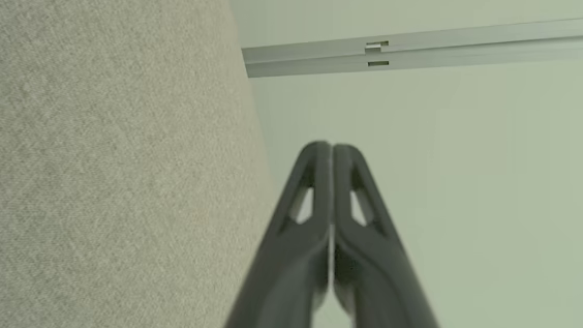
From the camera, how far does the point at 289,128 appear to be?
910mm

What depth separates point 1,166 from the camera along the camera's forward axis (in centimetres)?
17.7

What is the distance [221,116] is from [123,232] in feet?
0.497

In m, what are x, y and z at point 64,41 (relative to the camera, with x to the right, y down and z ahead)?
(-0.092, -0.050, 0.206)

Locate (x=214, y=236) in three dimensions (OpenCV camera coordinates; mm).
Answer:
(-52, 50, 356)

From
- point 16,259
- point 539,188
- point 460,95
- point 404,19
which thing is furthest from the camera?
point 539,188

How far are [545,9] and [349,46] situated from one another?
29.1 cm

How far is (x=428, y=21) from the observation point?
74.1 cm

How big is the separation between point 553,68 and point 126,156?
74.2 cm

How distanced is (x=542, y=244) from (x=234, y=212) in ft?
2.797

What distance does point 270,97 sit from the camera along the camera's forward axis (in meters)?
0.874

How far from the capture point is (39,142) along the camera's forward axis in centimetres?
19.4

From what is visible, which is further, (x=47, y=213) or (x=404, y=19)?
(x=404, y=19)

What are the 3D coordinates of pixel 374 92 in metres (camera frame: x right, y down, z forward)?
(0.144, -0.121, 0.843)

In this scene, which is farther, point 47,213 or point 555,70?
point 555,70

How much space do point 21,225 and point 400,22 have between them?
662 mm

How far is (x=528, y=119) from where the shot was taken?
844mm

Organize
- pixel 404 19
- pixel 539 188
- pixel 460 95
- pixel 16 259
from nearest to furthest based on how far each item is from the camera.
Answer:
pixel 16 259 → pixel 404 19 → pixel 460 95 → pixel 539 188

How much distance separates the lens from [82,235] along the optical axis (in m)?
0.219

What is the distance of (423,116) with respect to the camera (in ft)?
2.827

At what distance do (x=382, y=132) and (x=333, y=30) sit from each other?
220mm

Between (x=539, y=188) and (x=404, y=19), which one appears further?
(x=539, y=188)

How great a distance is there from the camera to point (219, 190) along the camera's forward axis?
367 millimetres
